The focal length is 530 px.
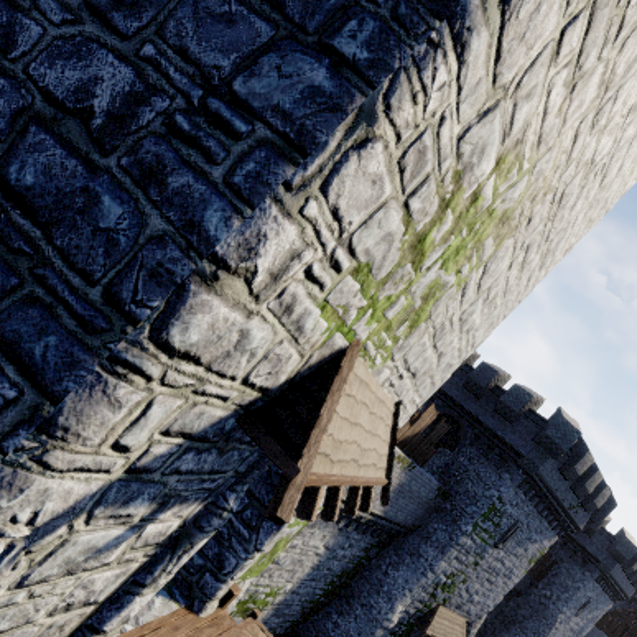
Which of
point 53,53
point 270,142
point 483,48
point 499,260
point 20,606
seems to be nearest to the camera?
point 270,142

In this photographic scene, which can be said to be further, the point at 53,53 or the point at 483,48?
the point at 53,53

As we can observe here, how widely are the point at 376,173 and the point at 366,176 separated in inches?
4.2

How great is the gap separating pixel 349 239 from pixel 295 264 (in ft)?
1.86

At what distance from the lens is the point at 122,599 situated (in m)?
5.87

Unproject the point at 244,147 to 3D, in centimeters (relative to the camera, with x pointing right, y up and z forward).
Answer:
(-43, 102, 337)

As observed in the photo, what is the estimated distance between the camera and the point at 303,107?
3383 millimetres

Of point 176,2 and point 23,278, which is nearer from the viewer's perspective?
point 23,278

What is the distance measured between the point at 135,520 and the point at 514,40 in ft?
16.7

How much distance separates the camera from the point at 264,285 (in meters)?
3.77

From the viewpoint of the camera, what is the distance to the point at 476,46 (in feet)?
11.9

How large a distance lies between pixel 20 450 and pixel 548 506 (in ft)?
97.3

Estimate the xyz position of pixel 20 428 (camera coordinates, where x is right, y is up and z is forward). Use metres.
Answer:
(-1.75, -0.67, 3.28)

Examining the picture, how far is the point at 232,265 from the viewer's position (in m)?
3.46

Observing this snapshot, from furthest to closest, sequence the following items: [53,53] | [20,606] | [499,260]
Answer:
[499,260] > [20,606] > [53,53]

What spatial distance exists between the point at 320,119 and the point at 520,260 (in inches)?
265

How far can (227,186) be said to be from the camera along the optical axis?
3.36 metres

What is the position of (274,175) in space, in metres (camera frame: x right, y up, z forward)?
(-0.25, 0.86, 3.36)

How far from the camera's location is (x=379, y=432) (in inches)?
332

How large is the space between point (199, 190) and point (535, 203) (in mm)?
5479

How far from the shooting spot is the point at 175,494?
5.16 meters

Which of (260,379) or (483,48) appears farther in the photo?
(260,379)

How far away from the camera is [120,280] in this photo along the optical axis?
3326 mm
